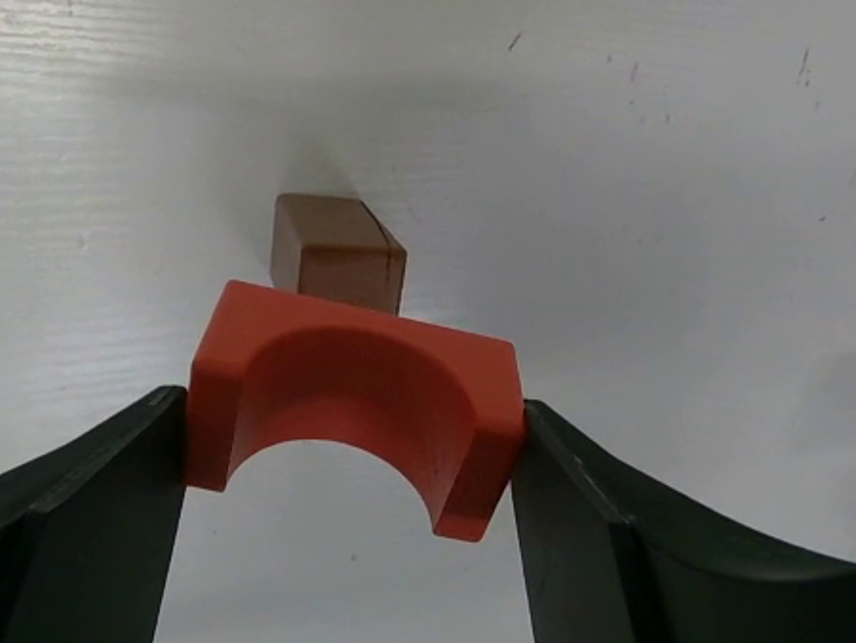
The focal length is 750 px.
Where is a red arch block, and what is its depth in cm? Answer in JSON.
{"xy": [291, 366], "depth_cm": 14.2}
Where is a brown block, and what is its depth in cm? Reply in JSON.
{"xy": [333, 252], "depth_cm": 19.8}
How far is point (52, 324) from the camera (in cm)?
24.7
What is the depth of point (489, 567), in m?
0.335
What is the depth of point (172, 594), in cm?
30.1
